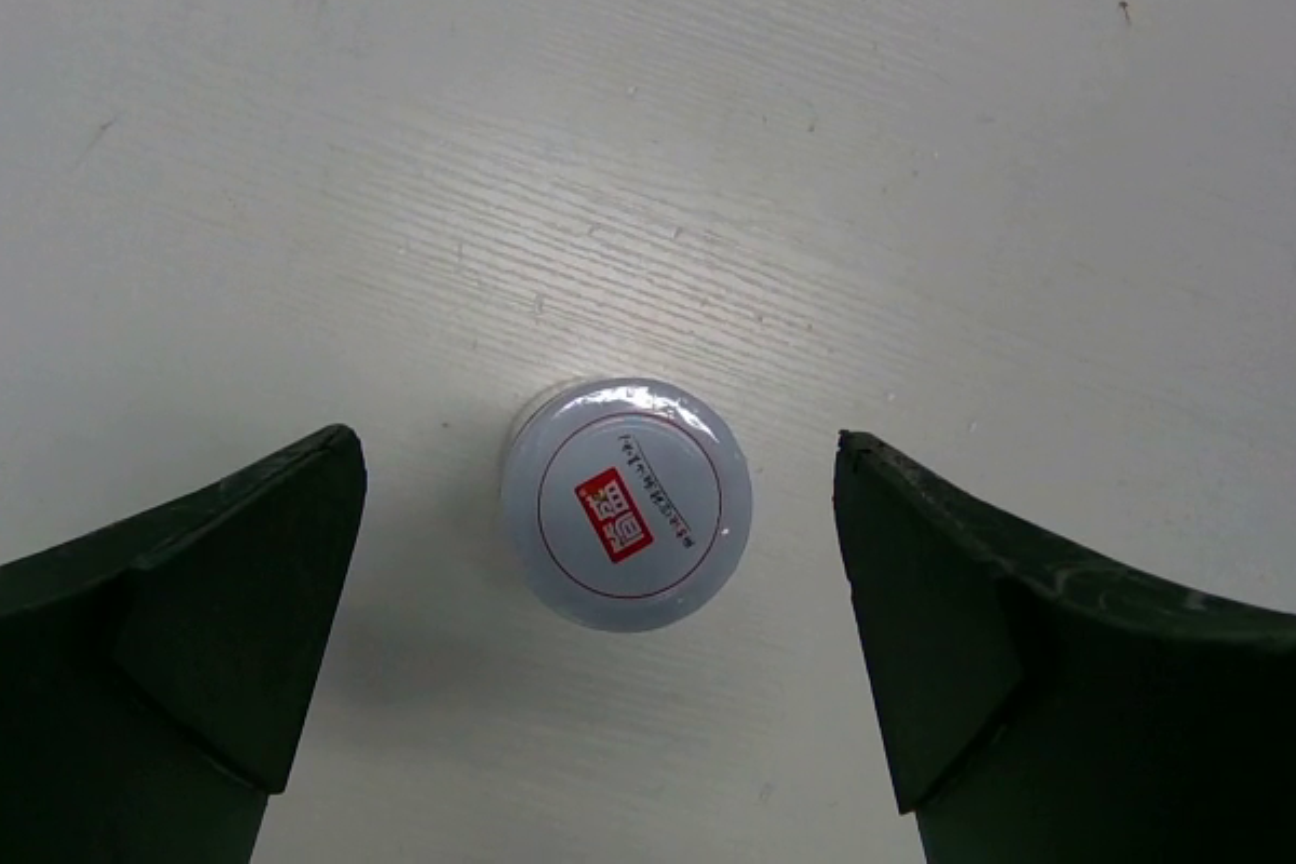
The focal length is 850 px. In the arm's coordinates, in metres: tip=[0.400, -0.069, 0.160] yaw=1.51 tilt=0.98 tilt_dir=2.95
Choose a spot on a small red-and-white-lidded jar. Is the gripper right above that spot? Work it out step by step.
Small red-and-white-lidded jar: at (625, 532)
Where the gripper would land: (563, 443)
Error right in the picture ≈ 0.015 m
Error up in the picture ≈ -0.021 m
Picture right, in the arm's axes = (cos(yaw), sin(yaw)) = (cos(1.51), sin(1.51)) = (0.061, 0.998)
Picture up, in the arm's axes = (-sin(yaw), cos(yaw)) = (-0.998, 0.061)
Move = error right × picture right + error up × picture up = 0.015 × (0.061, 0.998) + (-0.021) × (-0.998, 0.061) = (0.022, 0.014) m
Target = tip + move = (0.400, -0.069) + (0.022, 0.014) = (0.422, -0.055) m
Distance to move = √(0.022² + 0.014²) = 0.026 m
Lined up (within 0.02 m)? 0.026 ≥ 0.02, so no
